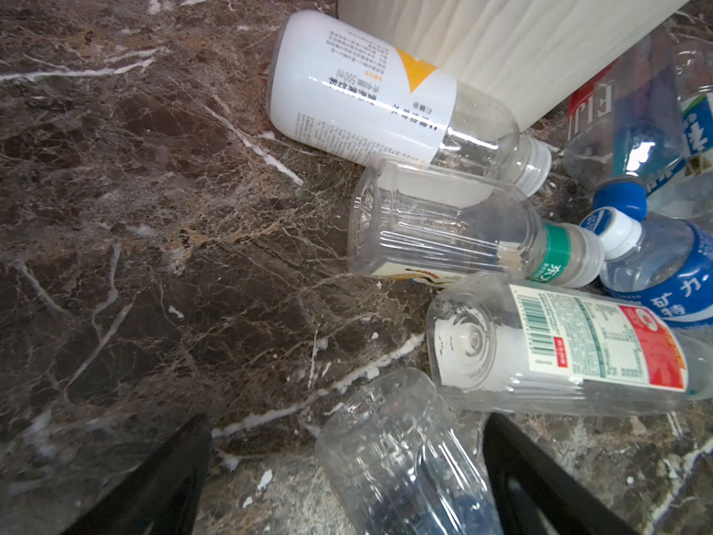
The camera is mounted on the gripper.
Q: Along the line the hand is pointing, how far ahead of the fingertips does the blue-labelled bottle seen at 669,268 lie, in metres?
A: around 0.111 metres
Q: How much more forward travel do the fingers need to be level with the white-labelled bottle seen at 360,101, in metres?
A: around 0.122 metres
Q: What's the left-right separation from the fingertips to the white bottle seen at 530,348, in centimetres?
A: right 8.2 centimetres
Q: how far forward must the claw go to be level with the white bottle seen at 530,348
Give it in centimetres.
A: around 3.8 centimetres
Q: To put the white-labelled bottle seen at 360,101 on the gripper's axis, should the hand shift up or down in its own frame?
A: up
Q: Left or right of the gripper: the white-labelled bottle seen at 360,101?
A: right
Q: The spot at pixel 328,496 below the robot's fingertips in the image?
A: yes
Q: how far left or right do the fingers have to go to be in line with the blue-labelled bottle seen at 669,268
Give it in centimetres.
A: right 21.8 centimetres
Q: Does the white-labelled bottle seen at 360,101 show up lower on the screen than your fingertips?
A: no
